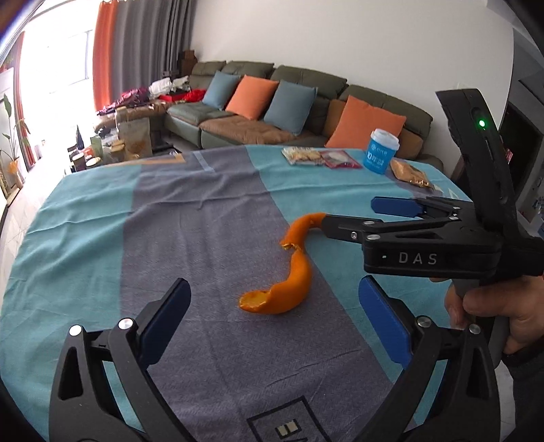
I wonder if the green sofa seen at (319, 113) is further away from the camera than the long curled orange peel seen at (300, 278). Yes.
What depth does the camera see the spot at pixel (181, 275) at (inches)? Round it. In this image, the depth of the spot at pixel (181, 275) is roughly 6 inches.
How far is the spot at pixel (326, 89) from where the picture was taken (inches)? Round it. From the lens, the spot at pixel (326, 89) is about 54 inches away.
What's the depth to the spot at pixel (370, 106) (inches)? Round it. The photo places the spot at pixel (370, 106) at a depth of 43 inches.
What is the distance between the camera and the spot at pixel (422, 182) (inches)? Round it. The spot at pixel (422, 182) lies at roughly 14 inches from the camera.
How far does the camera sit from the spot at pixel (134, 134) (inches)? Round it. The camera is separated from the spot at pixel (134, 134) by 30 inches.
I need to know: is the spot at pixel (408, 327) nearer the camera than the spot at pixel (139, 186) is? Yes.
